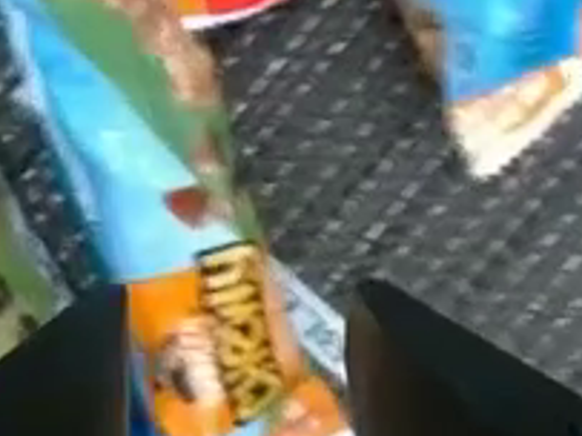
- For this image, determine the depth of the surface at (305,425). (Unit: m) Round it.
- 0.17 meters
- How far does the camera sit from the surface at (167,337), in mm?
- 155 millimeters
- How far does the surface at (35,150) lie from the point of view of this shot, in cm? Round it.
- 17 centimeters
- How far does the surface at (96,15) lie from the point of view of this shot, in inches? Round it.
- 5 inches
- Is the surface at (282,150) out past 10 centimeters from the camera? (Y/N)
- Y
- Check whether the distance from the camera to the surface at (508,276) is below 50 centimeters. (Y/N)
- Y
